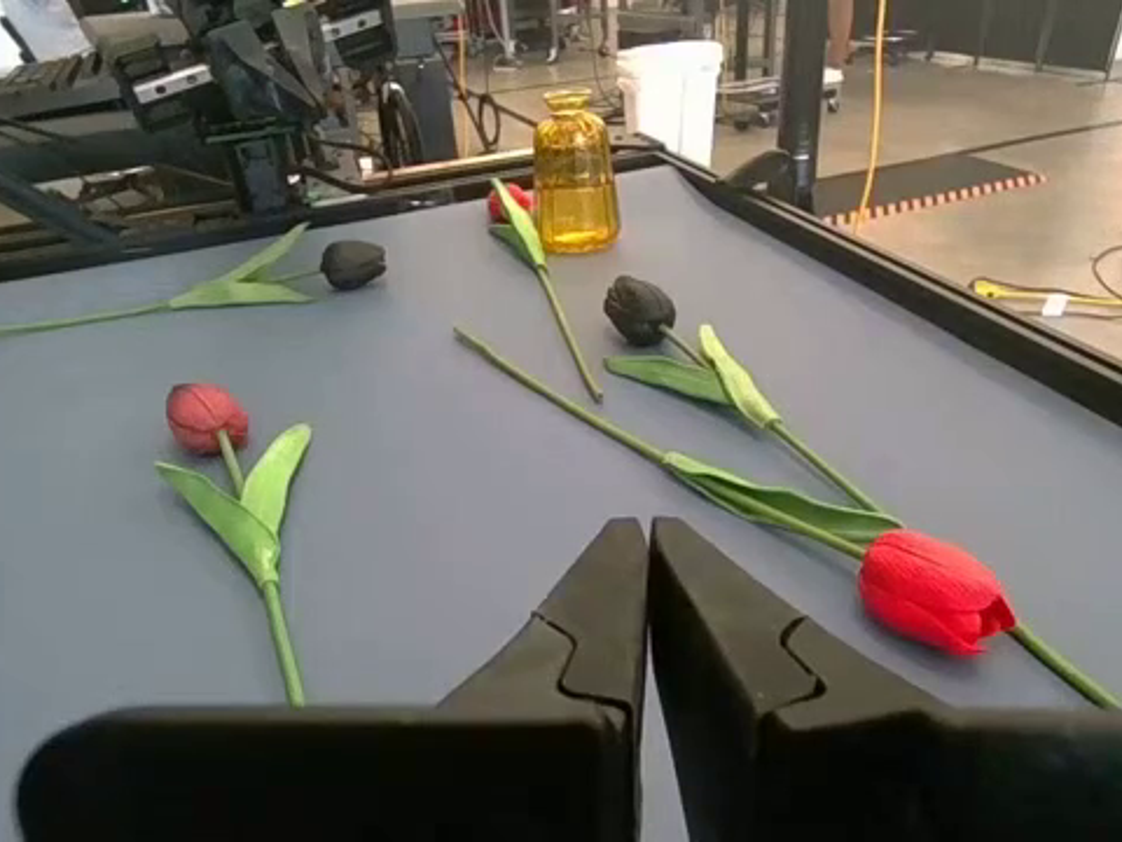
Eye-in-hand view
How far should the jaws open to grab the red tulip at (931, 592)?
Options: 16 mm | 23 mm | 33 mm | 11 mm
33 mm
